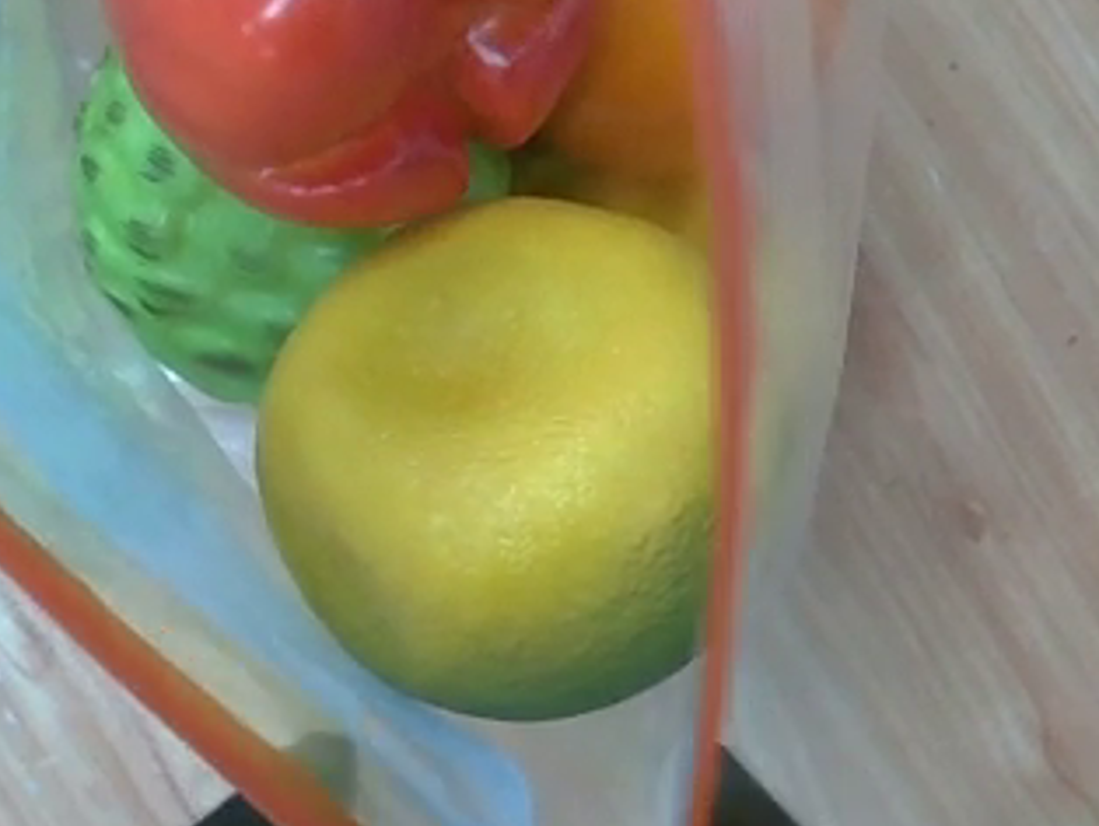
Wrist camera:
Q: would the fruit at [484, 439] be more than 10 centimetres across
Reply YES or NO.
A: NO
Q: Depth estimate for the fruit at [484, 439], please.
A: 16.9 centimetres
